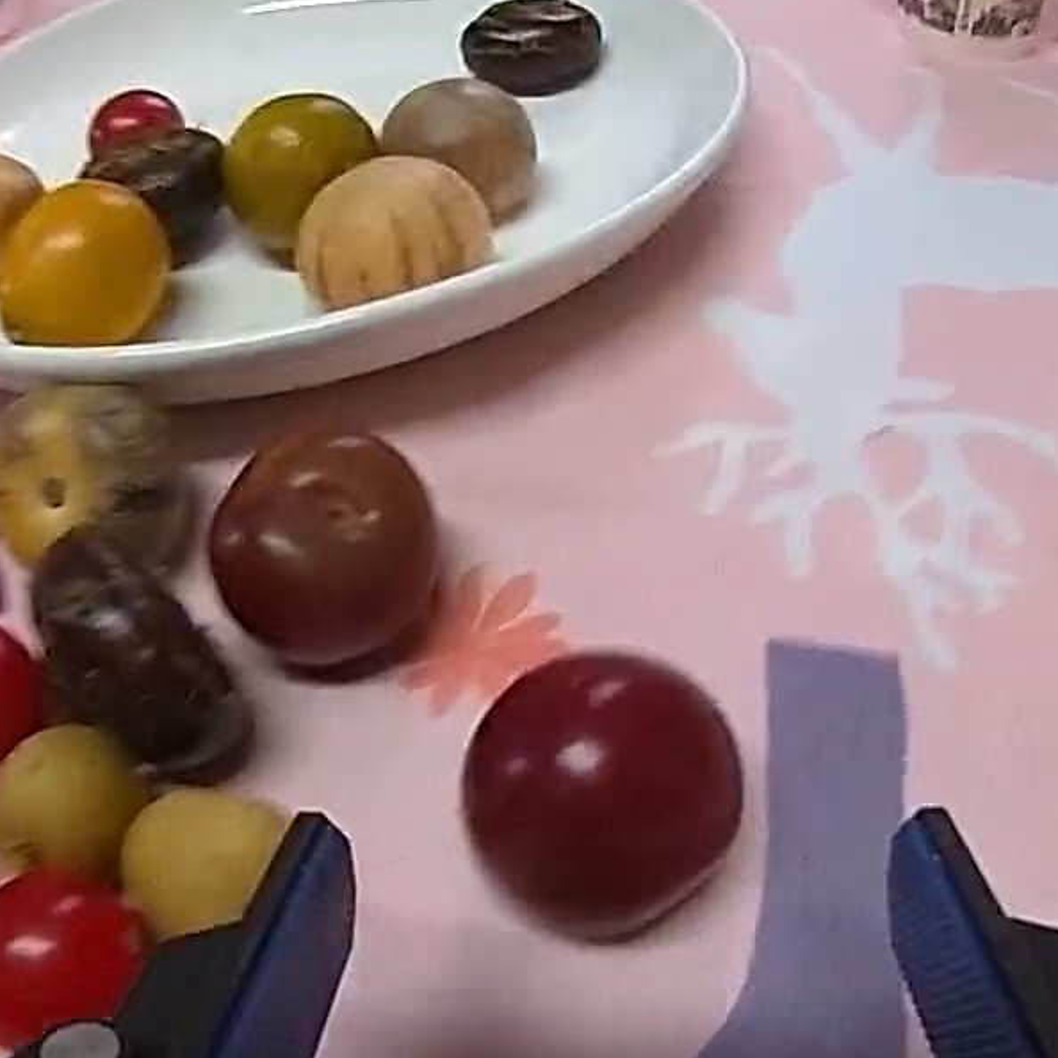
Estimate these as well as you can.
The dark red plum at (604, 791) is approximately 3.9cm in width.
Seen from the camera, the dark red plum at (604, 791) lies at a depth of 13.8cm.
